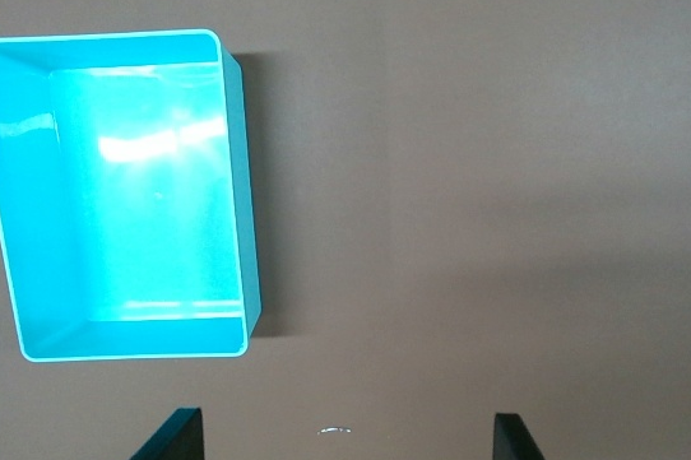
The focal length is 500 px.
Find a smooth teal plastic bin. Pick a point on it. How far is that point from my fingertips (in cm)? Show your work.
Where the fingertips would meet: pixel (349, 440), depth ≈ 16.4 cm
Smooth teal plastic bin: pixel (114, 133), depth ≈ 56.7 cm
Forward = object depth - fingertip depth = 56.7 - 16.4 = 40.3 cm
Right of the fingertips ≈ -29.7 cm
Down from the fingertips ≈ -20.2 cm
Straight-line distance = √(forward² + right² + down²) = √(40.3² + (-29.7)² + (-20.2)²) = 54.0 cm
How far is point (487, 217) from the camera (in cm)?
58.4
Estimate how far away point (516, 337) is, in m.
0.613
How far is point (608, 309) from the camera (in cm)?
60.5
